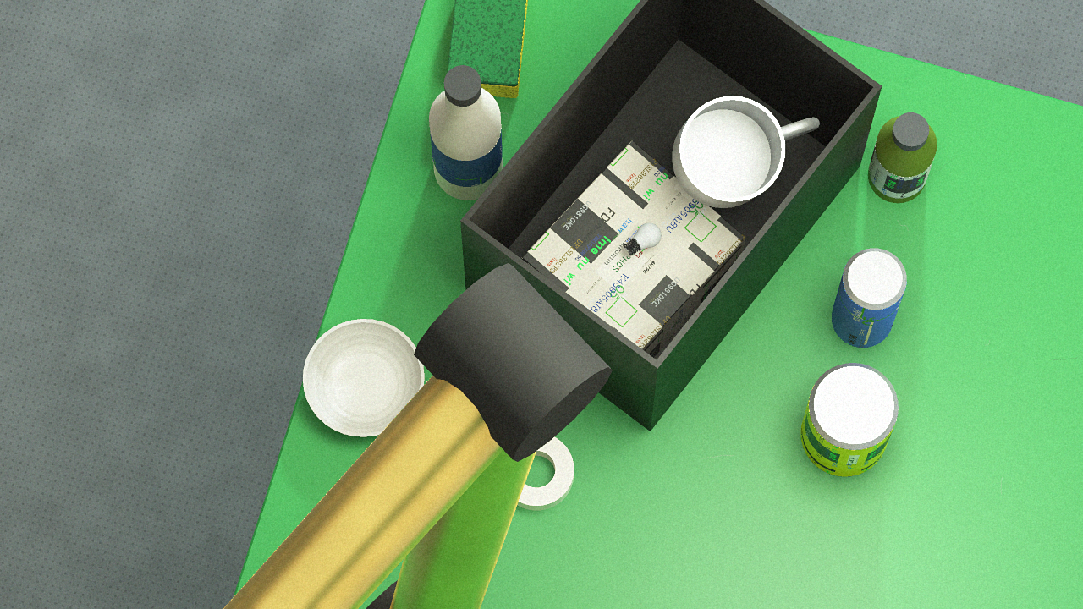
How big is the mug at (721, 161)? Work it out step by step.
Real size ≈ 9.4 cm
Edge pixels: (693, 197), (765, 107)
Apparent size = sqrt((765 - 693)^2 + (197 - 107)^2) = 115 px
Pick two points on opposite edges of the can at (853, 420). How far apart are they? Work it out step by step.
Real size ≈ 7.2 cm
Edge pixels: (807, 405), (890, 433)
Apparent size = sqrt((890 - 807)^2 + (433 - 405)^2) = 88 px
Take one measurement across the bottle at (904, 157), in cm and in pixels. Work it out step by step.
Real size ≈ 5.0 cm
Edge pixels: (874, 148), (930, 166)
Apparent size = sqrt((930 - 874)^2 + (166 - 148)^2) = 59 px
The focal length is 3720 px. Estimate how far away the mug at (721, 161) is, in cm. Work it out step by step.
Depth = focal length * real size / apparent size = 3720 * 9.4 / 115 = 304.1 cm
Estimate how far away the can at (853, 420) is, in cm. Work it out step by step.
Depth = focal length * real size / apparent size = 3720 * 7.2 / 88 = 304.4 cm
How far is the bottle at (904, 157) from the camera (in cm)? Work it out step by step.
Depth = focal length * real size / apparent size = 3720 * 5.0 / 59 = 315.3 cm
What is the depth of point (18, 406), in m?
3.958
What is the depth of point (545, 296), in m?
3.018
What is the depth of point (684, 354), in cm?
305.0
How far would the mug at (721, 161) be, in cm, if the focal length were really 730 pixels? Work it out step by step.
Depth = focal length * real size / apparent size = 730 * 9.4 / 115 = 59.7 cm
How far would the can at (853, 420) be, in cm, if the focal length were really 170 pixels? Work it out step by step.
Depth = focal length * real size / apparent size = 170 * 7.2 / 88 = 13.9 cm
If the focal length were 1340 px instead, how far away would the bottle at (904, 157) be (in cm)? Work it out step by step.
Depth = focal length * real size / apparent size = 1340 * 5.0 / 59 = 113.6 cm
